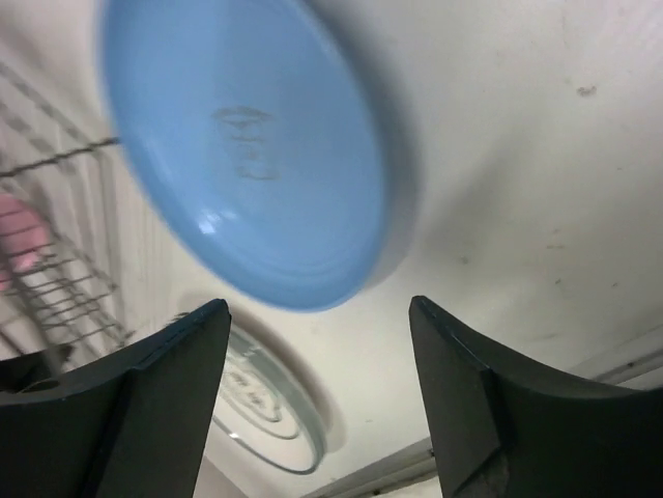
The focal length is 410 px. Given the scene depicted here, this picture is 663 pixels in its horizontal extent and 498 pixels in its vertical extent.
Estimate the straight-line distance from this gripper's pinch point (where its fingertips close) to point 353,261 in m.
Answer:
0.084

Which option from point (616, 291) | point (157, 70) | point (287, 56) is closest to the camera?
point (616, 291)

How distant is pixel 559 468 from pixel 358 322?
222 millimetres

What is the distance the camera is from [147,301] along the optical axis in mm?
497

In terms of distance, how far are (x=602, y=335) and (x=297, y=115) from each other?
177mm

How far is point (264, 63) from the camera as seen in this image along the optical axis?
0.203 meters

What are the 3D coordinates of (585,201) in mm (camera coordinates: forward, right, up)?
(156, 97, 19)

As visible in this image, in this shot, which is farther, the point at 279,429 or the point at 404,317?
the point at 279,429

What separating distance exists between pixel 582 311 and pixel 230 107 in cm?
20.8

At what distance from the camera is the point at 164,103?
25.8 centimetres

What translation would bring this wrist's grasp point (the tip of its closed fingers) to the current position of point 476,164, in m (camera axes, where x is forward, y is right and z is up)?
(0.024, 0.065, 0.056)

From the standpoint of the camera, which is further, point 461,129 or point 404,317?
point 404,317

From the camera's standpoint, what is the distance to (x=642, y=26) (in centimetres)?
12.1

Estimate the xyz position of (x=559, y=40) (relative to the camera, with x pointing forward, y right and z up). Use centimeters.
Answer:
(13.4, 7.5, 7.0)

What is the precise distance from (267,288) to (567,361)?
181 mm

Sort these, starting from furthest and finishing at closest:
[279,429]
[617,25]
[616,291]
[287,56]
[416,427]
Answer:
[279,429] → [416,427] → [287,56] → [616,291] → [617,25]

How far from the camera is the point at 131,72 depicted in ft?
0.814

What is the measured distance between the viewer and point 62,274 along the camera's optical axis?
0.590 m

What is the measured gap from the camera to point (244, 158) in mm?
249

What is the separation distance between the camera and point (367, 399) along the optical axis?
0.325 m

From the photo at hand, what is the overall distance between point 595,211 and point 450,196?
5.8 centimetres

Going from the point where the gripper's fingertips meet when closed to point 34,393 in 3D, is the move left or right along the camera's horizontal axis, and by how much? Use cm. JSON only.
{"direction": "left", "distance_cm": 4.6}

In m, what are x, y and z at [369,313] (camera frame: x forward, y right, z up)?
(0.267, 0.023, -0.040)

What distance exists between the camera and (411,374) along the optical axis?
0.275 metres

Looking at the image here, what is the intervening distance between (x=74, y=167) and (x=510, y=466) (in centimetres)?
46.4

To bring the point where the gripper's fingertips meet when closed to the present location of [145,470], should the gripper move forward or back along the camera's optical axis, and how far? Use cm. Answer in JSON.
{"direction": "back", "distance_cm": 6.5}

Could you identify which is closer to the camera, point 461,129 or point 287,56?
point 461,129
